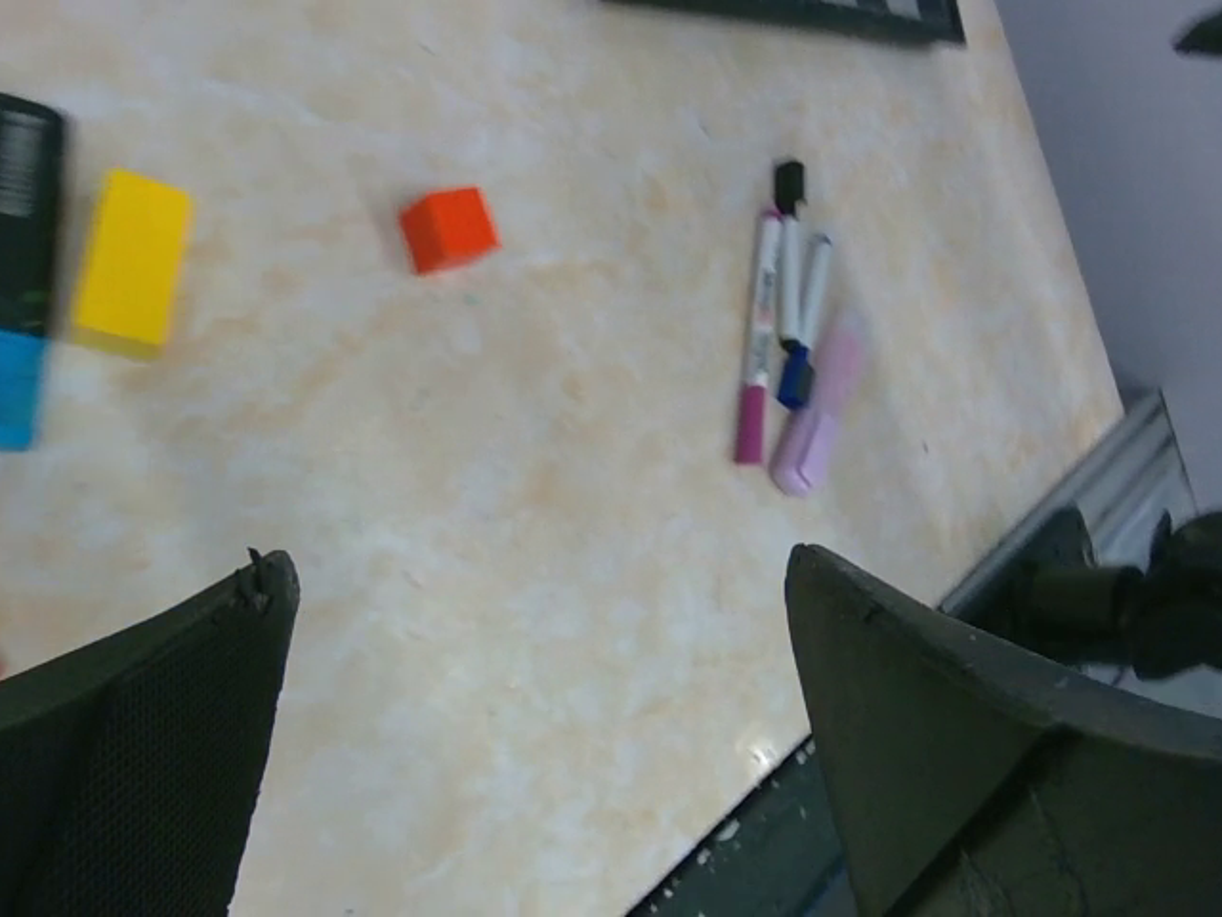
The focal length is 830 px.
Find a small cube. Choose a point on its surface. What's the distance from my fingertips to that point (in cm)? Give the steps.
Where the fingertips would meet: pixel (546, 566), depth ≈ 14.9 cm
Small cube: pixel (445, 220), depth ≈ 30.3 cm
Ahead = object depth - fingertip depth = 30.3 - 14.9 = 15.4 cm
Right of the fingertips ≈ -3.7 cm
Down from the fingertips ≈ -10.7 cm
Straight-line distance = sqrt(ahead^2 + right^2 + down^2) = sqrt(15.4^2 + (-3.7)^2 + (-10.7)^2) = 19.1 cm
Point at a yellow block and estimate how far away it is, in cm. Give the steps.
Position in the image: (142, 214)
Edge pixels: (112, 352), (154, 181)
Apparent span = sqrt((154 - 112)^2 + (352 - 181)^2) = 176 px
Physical span ≈ 5.3 cm
Distance from the camera = focal length * physical span / apparent span = 830 * 5.3 / 176 = 25.0 cm
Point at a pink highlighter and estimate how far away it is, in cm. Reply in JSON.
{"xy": [799, 459], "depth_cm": 41.4}
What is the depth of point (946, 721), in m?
0.090
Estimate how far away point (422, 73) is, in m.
0.335
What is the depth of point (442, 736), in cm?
30.6
